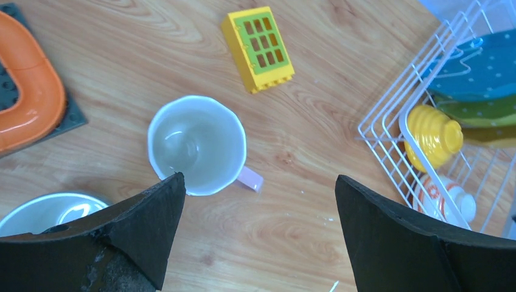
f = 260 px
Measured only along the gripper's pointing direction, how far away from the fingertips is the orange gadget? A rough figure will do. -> 4 inches.
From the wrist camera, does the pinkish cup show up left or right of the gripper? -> Left.
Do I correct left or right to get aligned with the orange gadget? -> Left.
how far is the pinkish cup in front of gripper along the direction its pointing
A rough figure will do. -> 5 inches.
